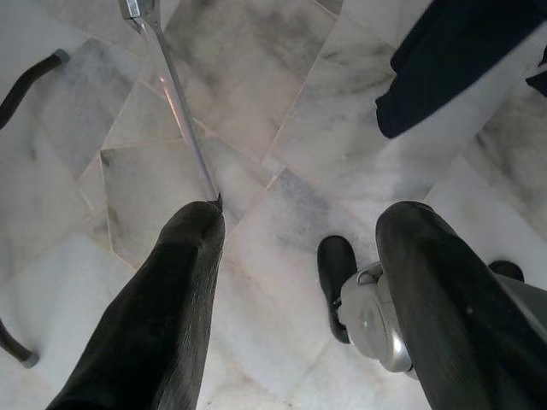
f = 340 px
- What depth would a depth sensor at the camera report for the spot at pixel (x=362, y=100)? Report lengths in cm. A rough figure will do. Tell me briefly.
- About 64 centimeters from the camera.
- How far away does the spot at pixel (x=215, y=100) sit from the point where this was shot? Report lengths in cm. A rough figure will do. Tell me briefly.
- Somewhere near 66 centimeters.
- What is the depth value of the spot at pixel (x=255, y=151)? Report lengths in cm. A rough figure will do. Tell me briefly.
- Estimated at 65 centimeters.
- The spot at pixel (x=306, y=356) is how far from the camera? Report lengths in cm. A rough figure will do. Tell me briefly.
- Depth: 61 centimeters.
- Tell me how far into the scene the spot at pixel (x=101, y=83) sits, measured from the camera. Report lengths in cm. A rough figure will do. Tell me briefly.
- It's 68 centimeters away.
- Depth estimate for the spot at pixel (x=216, y=134), please. Report lengths in cm. A rough figure will do. Tell me briefly.
- About 66 centimeters from the camera.
